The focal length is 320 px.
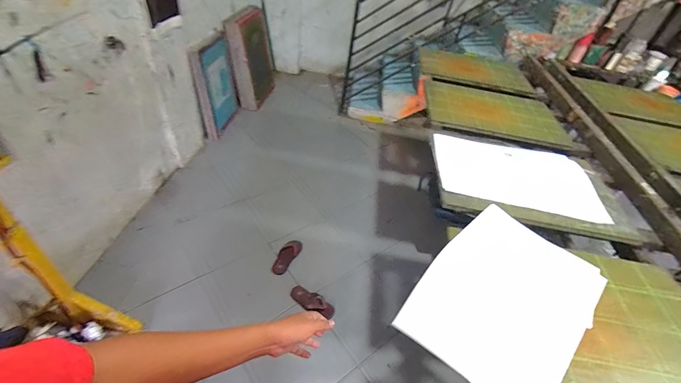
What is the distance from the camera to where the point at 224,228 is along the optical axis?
1964 millimetres

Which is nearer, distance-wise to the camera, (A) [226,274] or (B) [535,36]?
(A) [226,274]

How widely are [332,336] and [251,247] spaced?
722 mm

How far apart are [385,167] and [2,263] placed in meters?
1.984

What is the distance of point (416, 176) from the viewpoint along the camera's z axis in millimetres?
2158

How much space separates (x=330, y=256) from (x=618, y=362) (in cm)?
134.2

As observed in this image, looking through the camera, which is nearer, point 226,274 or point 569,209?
point 569,209

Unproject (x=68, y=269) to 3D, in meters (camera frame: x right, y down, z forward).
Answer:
(-1.229, 0.354, 1.466)

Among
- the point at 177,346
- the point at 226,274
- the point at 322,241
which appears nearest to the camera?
the point at 177,346

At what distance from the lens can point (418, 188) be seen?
6.787 ft

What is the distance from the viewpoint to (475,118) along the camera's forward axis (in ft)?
4.551

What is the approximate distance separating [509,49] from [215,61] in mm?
2147

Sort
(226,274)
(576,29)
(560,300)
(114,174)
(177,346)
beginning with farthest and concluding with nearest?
(576,29), (226,274), (114,174), (560,300), (177,346)

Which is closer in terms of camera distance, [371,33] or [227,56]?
[227,56]

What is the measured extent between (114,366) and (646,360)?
3.066 ft

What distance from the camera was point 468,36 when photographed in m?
2.533

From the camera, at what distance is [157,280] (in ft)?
5.593

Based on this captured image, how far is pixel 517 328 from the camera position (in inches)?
27.68

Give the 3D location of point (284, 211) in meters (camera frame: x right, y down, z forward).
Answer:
(-0.366, 0.128, 2.102)

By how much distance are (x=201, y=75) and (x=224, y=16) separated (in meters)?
0.499

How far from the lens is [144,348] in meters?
0.391

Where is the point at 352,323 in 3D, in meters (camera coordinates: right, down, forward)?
(0.057, 0.638, 1.572)

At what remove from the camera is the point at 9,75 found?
1041 mm
